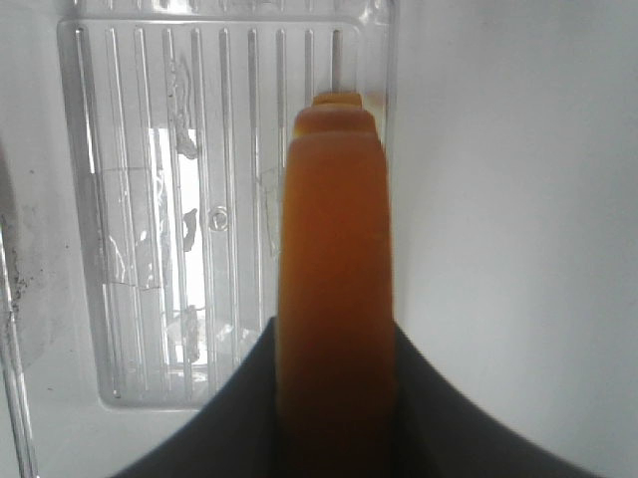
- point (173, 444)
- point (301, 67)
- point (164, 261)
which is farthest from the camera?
point (164, 261)

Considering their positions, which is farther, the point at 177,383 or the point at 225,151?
the point at 177,383

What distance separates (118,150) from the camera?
0.689 feet

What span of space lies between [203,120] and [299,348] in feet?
0.493

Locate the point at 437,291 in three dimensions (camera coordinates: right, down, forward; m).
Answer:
(0.053, 0.032, 0.225)

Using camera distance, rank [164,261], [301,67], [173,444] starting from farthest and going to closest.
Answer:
1. [164,261]
2. [301,67]
3. [173,444]

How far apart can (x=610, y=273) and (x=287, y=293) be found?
0.198 m

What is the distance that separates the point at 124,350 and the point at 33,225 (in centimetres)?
6.8

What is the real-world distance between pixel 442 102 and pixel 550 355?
0.420ft

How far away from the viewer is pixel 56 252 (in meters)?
0.221

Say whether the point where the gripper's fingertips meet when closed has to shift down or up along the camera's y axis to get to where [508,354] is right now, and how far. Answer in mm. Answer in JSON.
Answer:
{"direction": "down", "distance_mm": 31}

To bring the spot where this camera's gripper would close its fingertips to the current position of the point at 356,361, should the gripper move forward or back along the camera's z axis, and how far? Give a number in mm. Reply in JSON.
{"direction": "back", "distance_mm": 44}

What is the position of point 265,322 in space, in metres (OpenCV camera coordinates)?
(-0.024, 0.046, 0.228)

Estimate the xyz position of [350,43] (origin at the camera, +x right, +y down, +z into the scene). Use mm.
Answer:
(12, -70, 198)

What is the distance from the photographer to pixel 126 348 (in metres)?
0.232

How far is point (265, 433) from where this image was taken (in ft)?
0.238

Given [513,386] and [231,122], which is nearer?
[231,122]

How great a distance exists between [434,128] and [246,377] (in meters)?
0.148

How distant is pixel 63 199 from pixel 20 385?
9.6 centimetres

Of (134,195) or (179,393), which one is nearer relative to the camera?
(134,195)

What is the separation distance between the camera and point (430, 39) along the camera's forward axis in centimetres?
19.8

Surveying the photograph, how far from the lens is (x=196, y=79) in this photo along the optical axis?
20.3cm

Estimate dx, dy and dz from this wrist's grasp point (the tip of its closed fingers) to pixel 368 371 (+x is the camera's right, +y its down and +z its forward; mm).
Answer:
(7, -8, -43)

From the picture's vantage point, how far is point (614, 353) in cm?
23.3

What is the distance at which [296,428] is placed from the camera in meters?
0.077

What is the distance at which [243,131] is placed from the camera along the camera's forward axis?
0.208 meters

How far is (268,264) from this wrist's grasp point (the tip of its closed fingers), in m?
0.105
